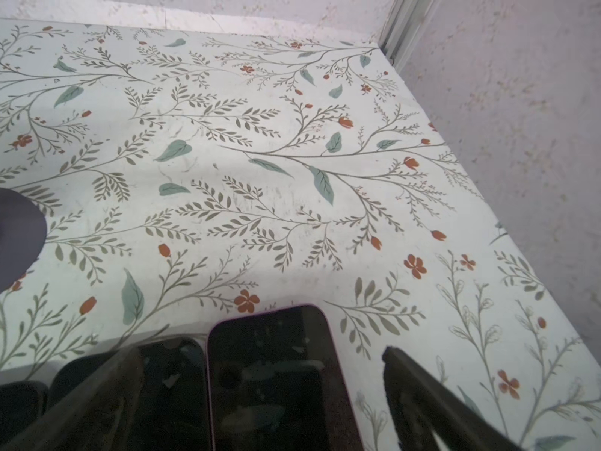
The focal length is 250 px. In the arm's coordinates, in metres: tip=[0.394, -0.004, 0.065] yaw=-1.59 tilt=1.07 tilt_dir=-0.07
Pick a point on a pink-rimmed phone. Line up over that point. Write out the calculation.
Pink-rimmed phone: pixel (267, 375)
Going straight down, the gripper lands at: (252, 374)
Error right in the image ≈ 0.008 m
Error up in the image ≈ -0.001 m
Image right, in the arm's axes = (cos(yaw), sin(yaw)) = (cos(-1.59), sin(-1.59)) = (-0.019, -1.000)
Image up, in the arm's axes = (-sin(yaw), cos(yaw)) = (1.000, -0.019)
Move = error right · image right + error up · image up = 0.008 · (-0.019, -1.000) + (-0.001) · (1.000, -0.019) = (-0.001, -0.008) m
Target = tip + move = (0.394, -0.004) + (-0.001, -0.008) = (0.393, -0.012) m
Length of the move = √((-0.001)² + (-0.008)²) = 0.008 m
Lined up to begin with (within 0.02 m)? 0.008 < 0.02, so yes
